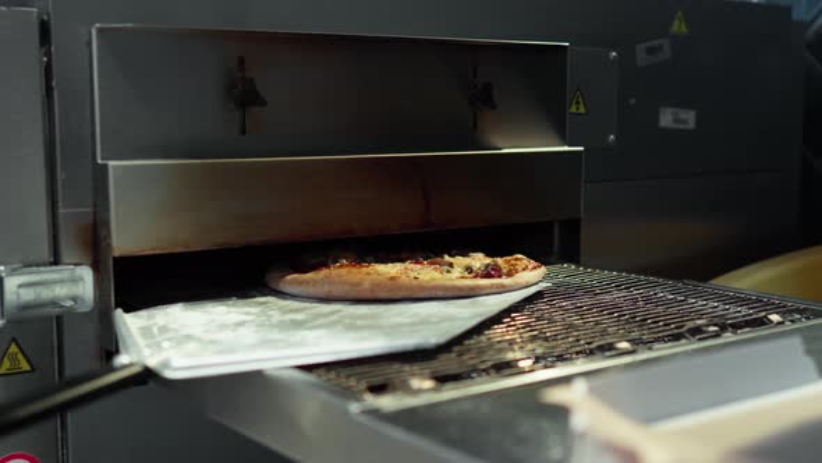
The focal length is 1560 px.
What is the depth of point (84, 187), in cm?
167.9
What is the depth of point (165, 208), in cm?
166.3
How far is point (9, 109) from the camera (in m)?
1.626
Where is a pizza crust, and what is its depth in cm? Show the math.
Location: (392, 286)
Opposite edges: (266, 281), (534, 283)
Apparent span = √((534 − 266)² + (283 − 281)²) = 268 px
True span ≈ 29.6 cm
Distance = focal length × true span / apparent span = 1560 × 29.6 / 268 = 172.3 cm
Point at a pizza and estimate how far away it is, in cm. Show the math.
Location: (411, 278)
Opposite edges: (266, 281), (545, 272)
Apparent span = √((545 − 266)² + (281 − 272)²) = 279 px
True span ≈ 31.3 cm
Distance = focal length × true span / apparent span = 1560 × 31.3 / 279 = 175.0 cm
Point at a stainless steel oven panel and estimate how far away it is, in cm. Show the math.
Location: (330, 198)
Opposite edges: (101, 211), (581, 177)
Apparent span = √((581 − 101)² + (211 − 177)²) = 481 px
True span ≈ 54.5 cm
Distance = focal length × true span / apparent span = 1560 × 54.5 / 481 = 176.8 cm
